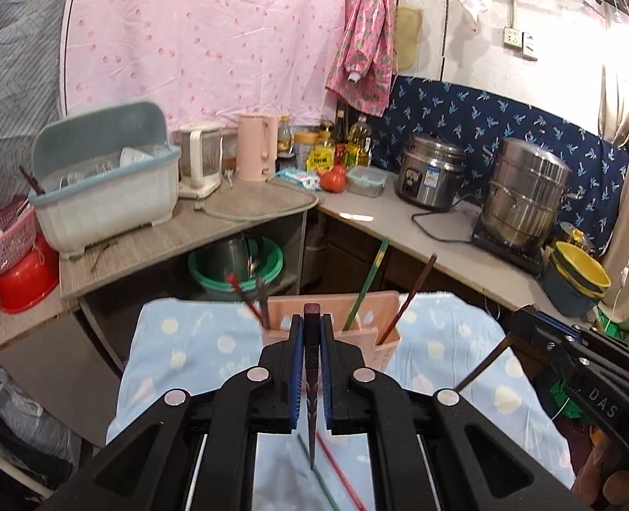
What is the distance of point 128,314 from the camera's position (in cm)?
76.4

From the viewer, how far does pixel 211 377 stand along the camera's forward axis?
371mm

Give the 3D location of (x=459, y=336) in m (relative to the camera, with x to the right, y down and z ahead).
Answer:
(0.285, 0.160, 0.461)

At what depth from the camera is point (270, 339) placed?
296 mm

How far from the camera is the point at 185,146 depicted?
71.7cm

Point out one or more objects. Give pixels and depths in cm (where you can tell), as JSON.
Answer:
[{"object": "dish tub", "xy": [108, 185], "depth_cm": 44.9}, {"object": "blue spotted cloth", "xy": [188, 354], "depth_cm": 38.5}, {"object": "kettle", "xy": [257, 146], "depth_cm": 86.3}, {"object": "dark red chopstick", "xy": [312, 387]}, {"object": "steamer pot", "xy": [527, 190], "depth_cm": 58.9}, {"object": "green chopstick", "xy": [328, 503]}]

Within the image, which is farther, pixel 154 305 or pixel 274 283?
pixel 274 283

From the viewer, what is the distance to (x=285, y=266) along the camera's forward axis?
109.1 cm

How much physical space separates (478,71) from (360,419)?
1.40 metres

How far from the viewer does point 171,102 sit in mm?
668

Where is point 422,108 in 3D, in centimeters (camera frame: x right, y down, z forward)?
(50.0, -67.5, 104.3)

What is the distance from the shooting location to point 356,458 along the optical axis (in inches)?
11.38

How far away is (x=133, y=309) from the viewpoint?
0.79 metres

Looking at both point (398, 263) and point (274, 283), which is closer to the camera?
point (398, 263)

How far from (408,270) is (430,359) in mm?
442

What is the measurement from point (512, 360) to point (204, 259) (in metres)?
0.94

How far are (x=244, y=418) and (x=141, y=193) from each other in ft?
2.09

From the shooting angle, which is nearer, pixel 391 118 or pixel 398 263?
pixel 398 263
